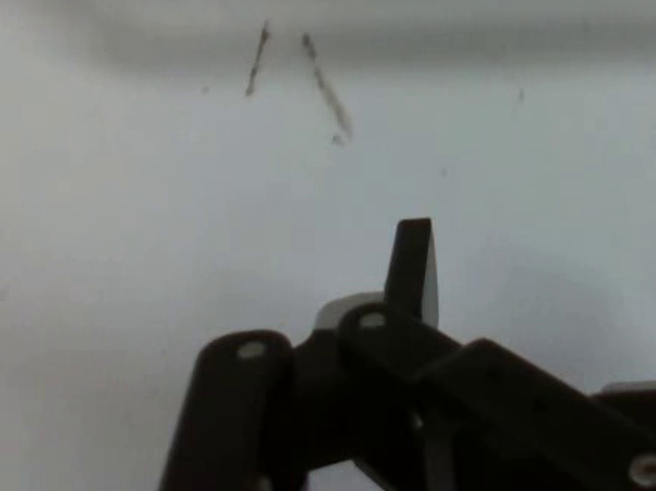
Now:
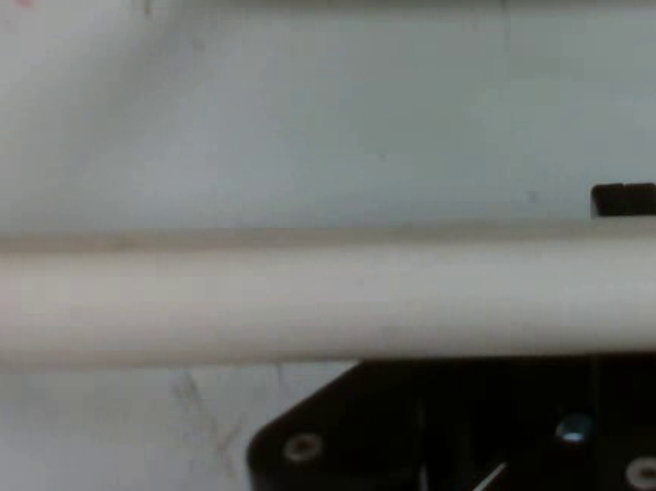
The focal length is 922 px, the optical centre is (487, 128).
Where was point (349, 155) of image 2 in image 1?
out of view
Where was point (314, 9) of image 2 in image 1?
out of view
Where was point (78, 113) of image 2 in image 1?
out of view
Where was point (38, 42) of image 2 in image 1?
out of view
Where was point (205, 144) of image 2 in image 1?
out of view
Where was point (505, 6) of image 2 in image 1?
out of view
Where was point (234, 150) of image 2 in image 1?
out of view
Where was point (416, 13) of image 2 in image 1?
out of view
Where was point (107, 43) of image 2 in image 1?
out of view
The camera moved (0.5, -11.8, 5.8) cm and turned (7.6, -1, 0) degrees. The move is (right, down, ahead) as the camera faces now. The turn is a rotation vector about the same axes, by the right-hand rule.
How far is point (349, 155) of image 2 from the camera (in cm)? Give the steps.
Match in image 1: out of view, so can't triangulate
Depth by eye ≈ 34.2 cm
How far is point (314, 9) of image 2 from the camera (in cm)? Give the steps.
Match in image 1: out of view, so can't triangulate
Depth by eye ≈ 37.5 cm
